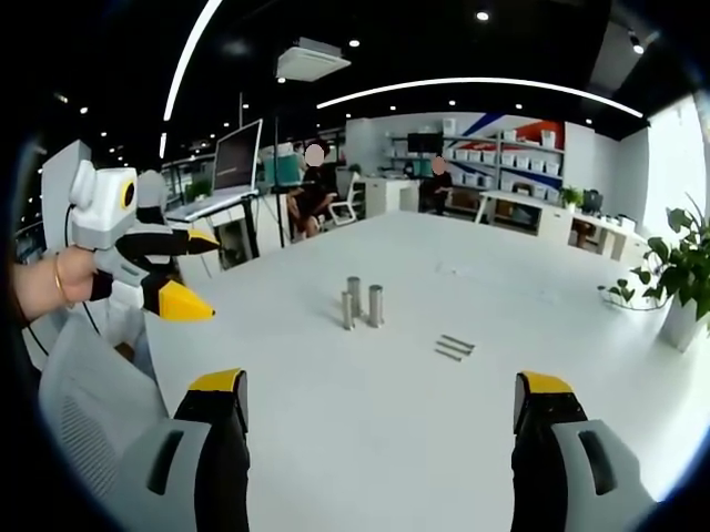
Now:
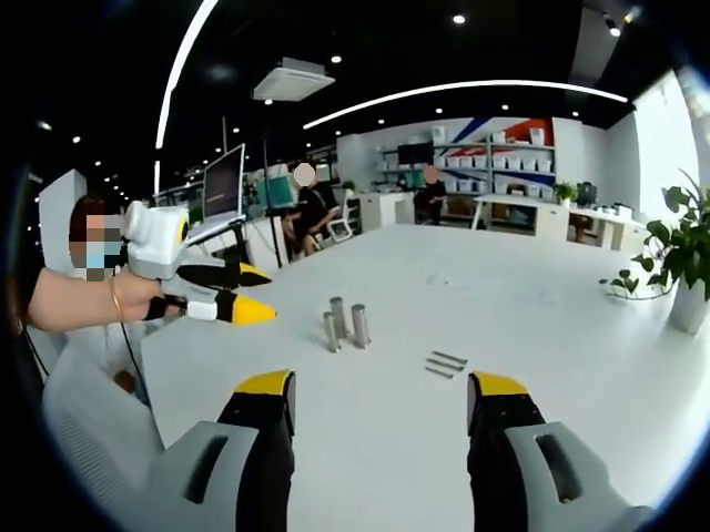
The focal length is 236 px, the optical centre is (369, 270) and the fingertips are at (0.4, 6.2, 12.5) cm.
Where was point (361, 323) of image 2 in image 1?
[376, 303]
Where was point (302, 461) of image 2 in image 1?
[315, 440]
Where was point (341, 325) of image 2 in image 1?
[356, 304]
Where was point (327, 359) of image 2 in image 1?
[342, 337]
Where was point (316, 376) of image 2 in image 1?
[330, 352]
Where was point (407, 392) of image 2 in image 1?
[419, 372]
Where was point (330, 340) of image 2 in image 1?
[345, 319]
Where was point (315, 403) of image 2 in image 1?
[331, 379]
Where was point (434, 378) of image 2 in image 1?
[443, 360]
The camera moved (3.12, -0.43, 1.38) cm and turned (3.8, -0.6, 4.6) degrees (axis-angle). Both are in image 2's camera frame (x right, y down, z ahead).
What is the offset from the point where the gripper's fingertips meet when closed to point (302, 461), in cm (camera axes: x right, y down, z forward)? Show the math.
In image 1: (315, 440)
Lens distortion: too large to triangulate
Depth by eye ~ 16.7 cm
Right of the camera ~ -6.6 cm
Down from the camera ~ 18.7 cm
From the fingertips = (right, down, depth) - fingertips = (-6.6, 18.7, 16.7) - (0.4, 6.2, 12.5) = (-7.0, 12.5, 4.2) cm
Is that point where the fingertips would close? no
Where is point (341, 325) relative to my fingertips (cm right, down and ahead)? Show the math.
In image 1: (356, 304)
Lens distortion: small
With the camera's turn undone = (356, 304) rotated by (-3.8, 0.6, -4.6) degrees = (362, 321)
Shift in x = 362 - 341 = 21 px
Pixels from centre = 362 - 369 = -7 px
Depth = (focal length * move right - pixels from centre * move ahead) / shift = (236 * 3.12 - (-7) * 1.38) / 21 = (736.32 - (-9.66)) / 21 = 745.98 / 21 = 35.5 cm
Right of the camera ~ -4.3 cm
Down from the camera ~ 8.4 cm
From the fingertips = (right, down, depth) - fingertips = (-4.3, 8.4, 35.5) - (0.4, 6.2, 12.5) = (-4.7, 2.2, 23.0) cm
Is that point where the fingertips would close? no
